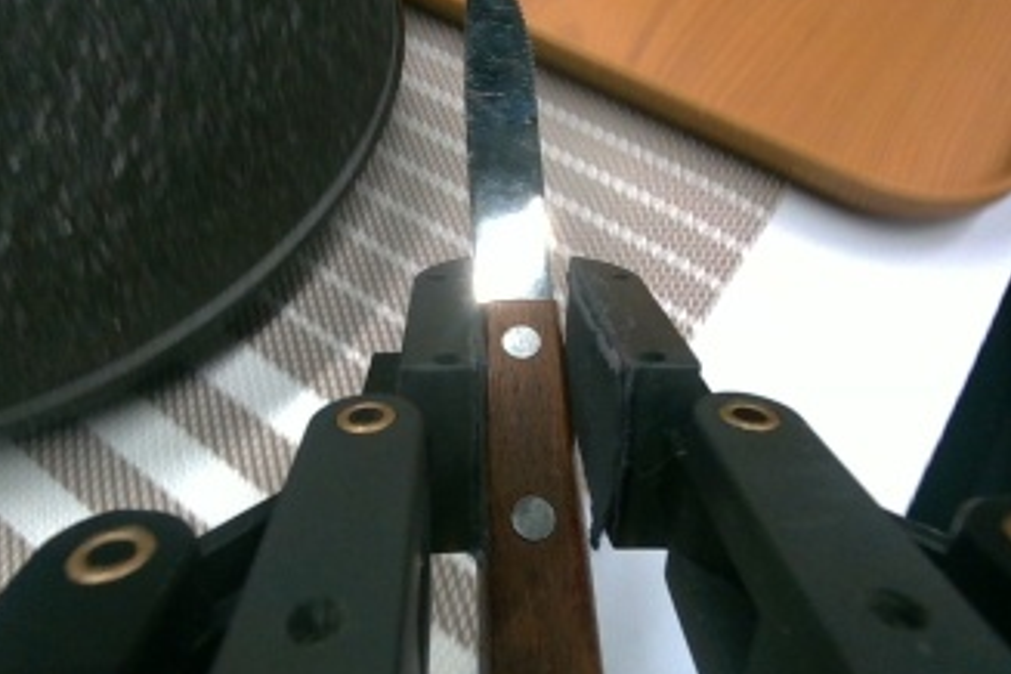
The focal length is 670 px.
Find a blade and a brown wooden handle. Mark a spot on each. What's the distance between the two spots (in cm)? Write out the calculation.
Blade: at (505, 177), depth ≈ 11.6 cm
Brown wooden handle: at (542, 669), depth ≈ 7.8 cm
Offset across the image ≈ 6.8 cm
Depth offset = 11.6 − 7.8 = 3.8 cm
Total distance = √(offset across the image² + depth offset²) = √(6.8² + 3.8²) = 7.8 cm
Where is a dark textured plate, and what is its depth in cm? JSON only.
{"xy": [100, 146], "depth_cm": 16.6}
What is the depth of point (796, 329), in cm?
15.3
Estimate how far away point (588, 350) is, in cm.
9.2
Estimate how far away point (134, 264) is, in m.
0.145
